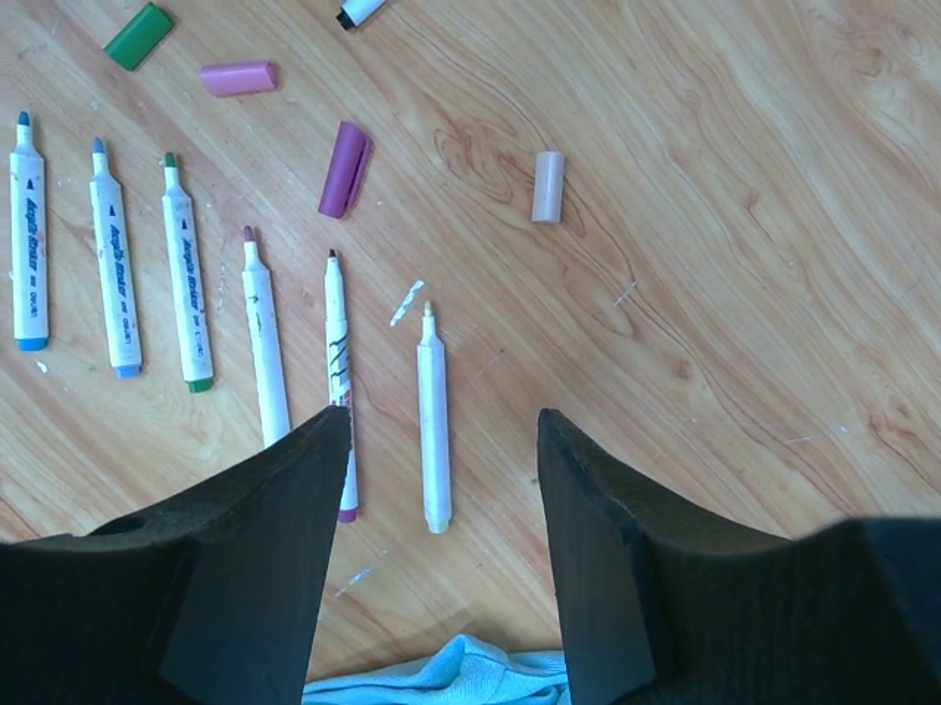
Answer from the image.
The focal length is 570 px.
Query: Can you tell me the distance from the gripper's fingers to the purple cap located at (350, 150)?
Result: 160 millimetres.
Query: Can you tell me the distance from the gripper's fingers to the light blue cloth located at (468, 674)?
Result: 179 millimetres.
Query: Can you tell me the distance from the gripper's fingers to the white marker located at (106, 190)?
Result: 217 millimetres.
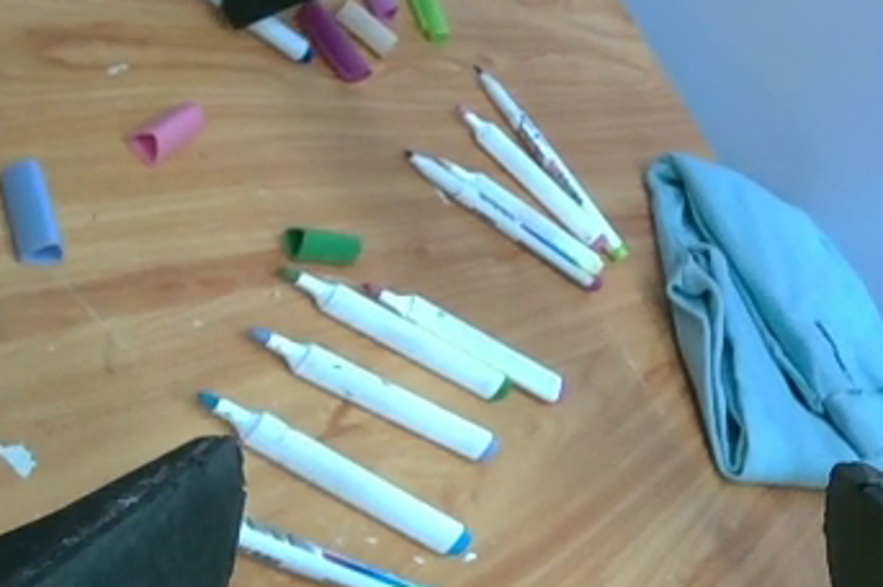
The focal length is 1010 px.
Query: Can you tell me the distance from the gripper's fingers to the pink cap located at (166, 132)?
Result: 253 millimetres.
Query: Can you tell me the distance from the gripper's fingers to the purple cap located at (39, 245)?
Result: 207 millimetres.
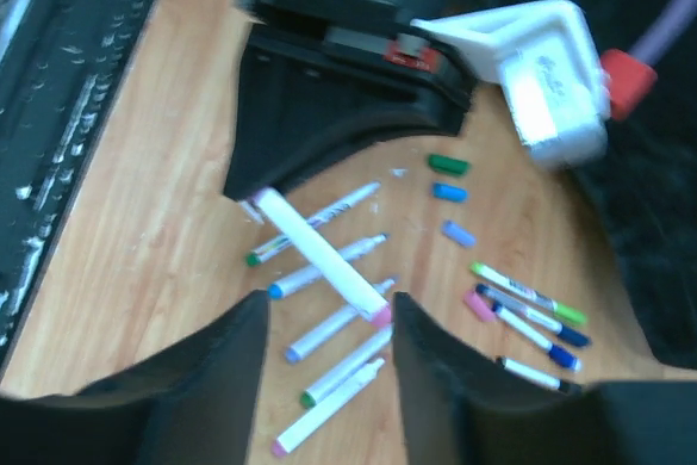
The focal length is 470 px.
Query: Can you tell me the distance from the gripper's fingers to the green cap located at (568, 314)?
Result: 379 millimetres.
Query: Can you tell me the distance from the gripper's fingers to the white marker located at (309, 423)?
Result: 217 millimetres.
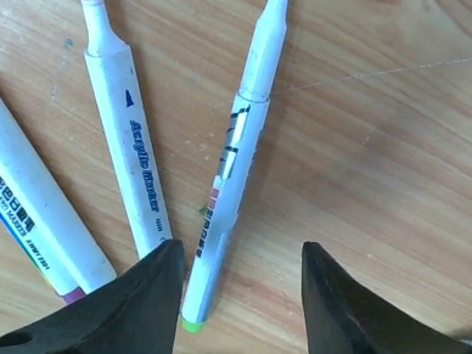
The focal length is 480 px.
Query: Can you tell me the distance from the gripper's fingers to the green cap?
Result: 52 millimetres.
